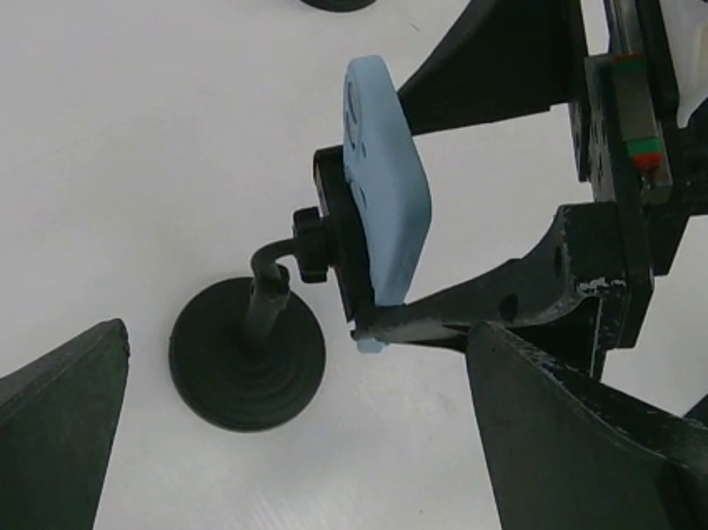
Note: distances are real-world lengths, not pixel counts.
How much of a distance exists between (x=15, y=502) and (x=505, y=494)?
85 millimetres

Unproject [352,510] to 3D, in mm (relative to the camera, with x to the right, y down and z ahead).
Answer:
(-2, 169, 450)

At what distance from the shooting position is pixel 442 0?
0.657 m

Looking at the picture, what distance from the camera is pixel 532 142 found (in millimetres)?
612

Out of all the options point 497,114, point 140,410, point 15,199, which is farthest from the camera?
point 15,199

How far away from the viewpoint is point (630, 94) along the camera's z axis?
0.528 feet

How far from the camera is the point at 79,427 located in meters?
0.114

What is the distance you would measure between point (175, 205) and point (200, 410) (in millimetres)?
163

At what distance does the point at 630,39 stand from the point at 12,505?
0.171 m

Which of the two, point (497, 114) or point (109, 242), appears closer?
point (497, 114)

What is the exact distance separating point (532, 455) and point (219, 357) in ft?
1.212

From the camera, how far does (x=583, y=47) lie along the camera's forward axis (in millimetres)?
233

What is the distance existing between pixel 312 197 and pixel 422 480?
0.234m

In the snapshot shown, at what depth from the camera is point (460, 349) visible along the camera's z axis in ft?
0.780

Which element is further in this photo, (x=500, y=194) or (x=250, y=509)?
(x=500, y=194)

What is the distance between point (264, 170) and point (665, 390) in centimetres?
37.1

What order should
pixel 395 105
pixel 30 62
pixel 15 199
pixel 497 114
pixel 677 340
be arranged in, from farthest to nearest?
pixel 677 340
pixel 30 62
pixel 15 199
pixel 497 114
pixel 395 105

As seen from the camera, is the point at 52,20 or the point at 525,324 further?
the point at 52,20

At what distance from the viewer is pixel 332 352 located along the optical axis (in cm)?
48.9

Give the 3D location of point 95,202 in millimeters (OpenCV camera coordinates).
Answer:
(-199, -48, 489)

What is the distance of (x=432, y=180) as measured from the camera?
0.569m

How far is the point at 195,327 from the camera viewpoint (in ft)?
1.508

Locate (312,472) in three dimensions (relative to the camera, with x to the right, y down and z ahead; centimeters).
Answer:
(-2.9, 14.4, 45.3)
